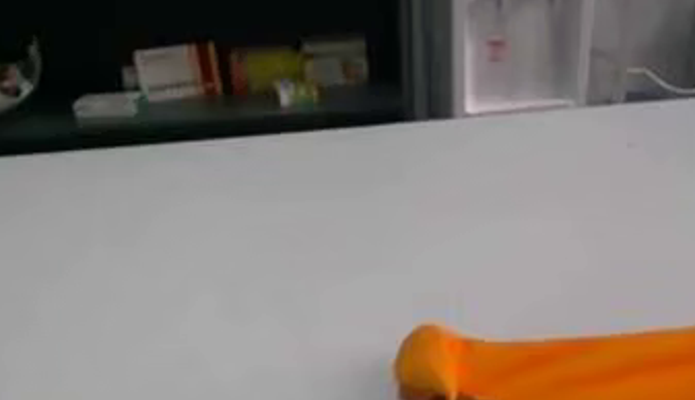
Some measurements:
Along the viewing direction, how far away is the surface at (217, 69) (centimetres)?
Approx. 161.9 centimetres
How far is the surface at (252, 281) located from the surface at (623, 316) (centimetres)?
Approx. 15.8 centimetres
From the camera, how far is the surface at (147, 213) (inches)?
Approx. 14.6 inches
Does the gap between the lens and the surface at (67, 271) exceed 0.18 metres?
Yep
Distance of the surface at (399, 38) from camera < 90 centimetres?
Nope
